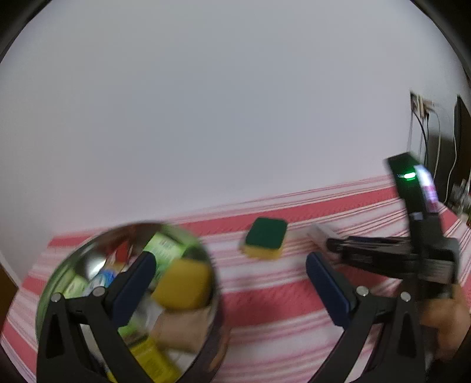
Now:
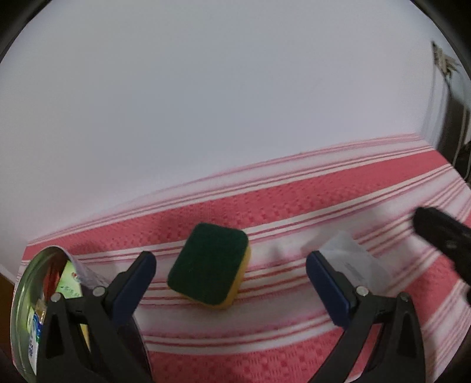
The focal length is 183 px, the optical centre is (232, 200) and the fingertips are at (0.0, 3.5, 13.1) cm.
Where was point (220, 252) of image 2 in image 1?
[272, 230]
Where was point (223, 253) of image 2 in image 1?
[274, 232]
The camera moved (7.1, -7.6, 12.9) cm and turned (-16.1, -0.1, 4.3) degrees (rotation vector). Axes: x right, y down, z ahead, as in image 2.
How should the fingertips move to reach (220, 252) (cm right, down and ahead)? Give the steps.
Same point in image 1: (272, 230)
Lens distortion: small
Corrected for the turn = (272, 230) rotated by (16.1, 0.1, -4.3) degrees = (272, 175)
Shift in y = 175 - 252 = -77 px
Pixels from centre = 175 - 200 = -25 px
Depth = (focal length × move down - pixels from centre × move ahead) / shift = (183 × (-7.6) - (-25) × 12.9) / (-77) = (-1390.8 - (-322.5)) / (-77) = -1068.3 / (-77) = 13.9 cm
Right of the camera ≈ -1.0 cm
Down from the camera ≈ 4.1 cm
From the fingertips = (right, down, depth) - fingertips = (-1.0, 4.1, 13.9) - (0.0, 3.5, 13.1) = (-1.0, 0.6, 0.8) cm
Would the fingertips close on that exact spot? maybe
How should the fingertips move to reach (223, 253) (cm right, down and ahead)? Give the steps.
Same point in image 1: (274, 232)
Lens distortion: small
Corrected for the turn = (274, 232) rotated by (16.1, 0.1, -4.3) degrees = (274, 177)
Shift in y = 177 - 253 = -76 px
Pixels from centre = 177 - 200 = -23 px
Depth = (focal length × move down - pixels from centre × move ahead) / shift = (183 × (-7.6) - (-23) × 12.9) / (-76) = (-1390.8 - (-296.7)) / (-76) = -1094.1 / (-76) = 14.4 cm
Right of the camera ≈ -0.7 cm
Down from the camera ≈ 4.3 cm
From the fingertips = (right, down, depth) - fingertips = (-0.7, 4.3, 14.4) - (0.0, 3.5, 13.1) = (-0.7, 0.8, 1.3) cm
Would the fingertips close on that exact spot? maybe
